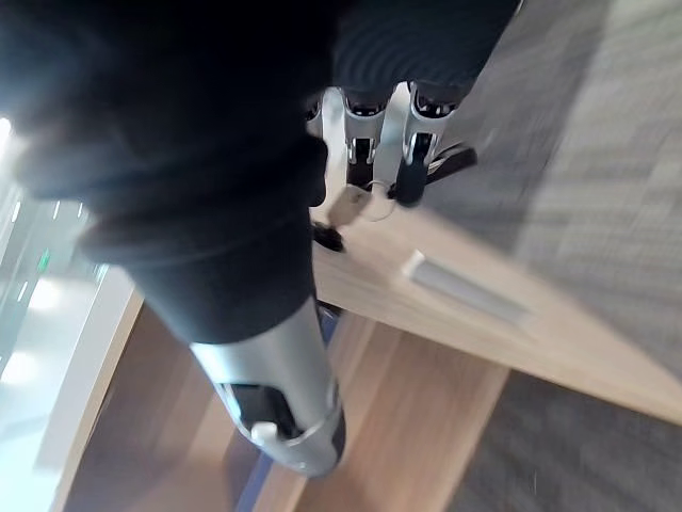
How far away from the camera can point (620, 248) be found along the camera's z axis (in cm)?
71.7

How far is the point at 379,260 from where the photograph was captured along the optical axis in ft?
0.639

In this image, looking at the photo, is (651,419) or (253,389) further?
(651,419)

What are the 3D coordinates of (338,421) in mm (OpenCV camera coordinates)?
(2, 43, 91)

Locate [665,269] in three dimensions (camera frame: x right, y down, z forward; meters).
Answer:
(0.671, 0.000, 0.636)

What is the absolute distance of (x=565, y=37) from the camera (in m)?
1.049

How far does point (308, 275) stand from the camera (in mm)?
70

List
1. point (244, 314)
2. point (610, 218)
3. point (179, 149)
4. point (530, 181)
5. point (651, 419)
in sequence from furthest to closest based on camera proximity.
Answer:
point (530, 181), point (610, 218), point (651, 419), point (244, 314), point (179, 149)

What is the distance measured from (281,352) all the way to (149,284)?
0.096 ft

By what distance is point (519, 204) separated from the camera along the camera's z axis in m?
0.974

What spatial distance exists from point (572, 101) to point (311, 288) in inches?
48.68

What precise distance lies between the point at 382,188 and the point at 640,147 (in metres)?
0.925

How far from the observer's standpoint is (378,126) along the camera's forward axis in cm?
14.8

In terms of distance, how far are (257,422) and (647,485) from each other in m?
0.799

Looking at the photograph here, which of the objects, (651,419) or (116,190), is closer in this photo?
(116,190)

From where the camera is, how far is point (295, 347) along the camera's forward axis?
0.233 feet

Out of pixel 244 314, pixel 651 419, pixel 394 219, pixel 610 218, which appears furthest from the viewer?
pixel 610 218

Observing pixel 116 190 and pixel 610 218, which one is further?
pixel 610 218

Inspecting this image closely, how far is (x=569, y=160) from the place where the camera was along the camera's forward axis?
0.889 metres

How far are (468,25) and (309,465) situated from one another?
0.390 feet

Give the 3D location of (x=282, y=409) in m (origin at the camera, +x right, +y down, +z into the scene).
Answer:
(-0.012, 0.036, 0.082)

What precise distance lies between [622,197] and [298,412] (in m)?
0.981

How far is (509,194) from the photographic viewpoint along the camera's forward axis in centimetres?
101.5
